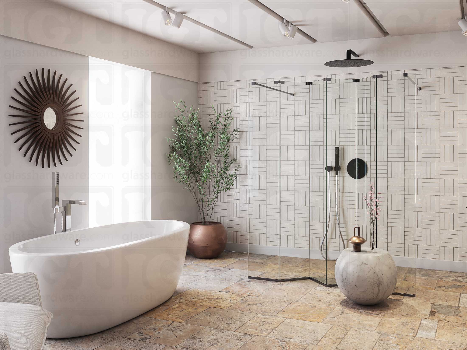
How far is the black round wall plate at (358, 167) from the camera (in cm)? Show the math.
Edge pixels: (357, 158), (357, 179)
Physical span ~ 19.3 cm
Span in the image = 179 - 158 = 21 px
Focal length ~ 420 px
Depth = focal length * physical span / span in the image = 420 * 19.3 / 21 = 386.0 cm
